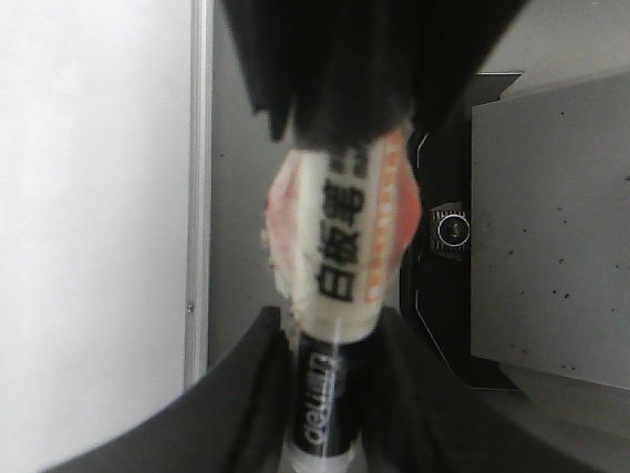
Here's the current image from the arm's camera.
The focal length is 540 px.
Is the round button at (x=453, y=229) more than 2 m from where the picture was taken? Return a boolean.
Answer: False
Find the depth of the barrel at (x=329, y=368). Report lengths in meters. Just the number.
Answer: 0.102
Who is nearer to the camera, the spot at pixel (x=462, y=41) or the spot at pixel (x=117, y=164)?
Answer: spot at pixel (x=462, y=41)
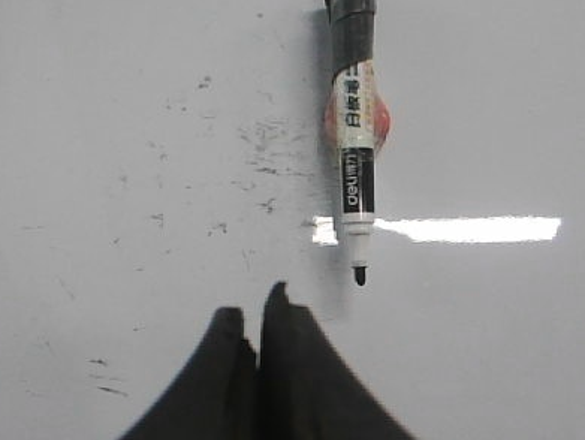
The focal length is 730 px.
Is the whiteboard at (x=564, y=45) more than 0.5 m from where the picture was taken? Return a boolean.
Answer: False
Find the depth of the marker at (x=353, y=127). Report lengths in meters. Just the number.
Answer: 0.310
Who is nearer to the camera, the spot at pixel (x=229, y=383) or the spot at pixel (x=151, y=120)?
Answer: spot at pixel (x=229, y=383)
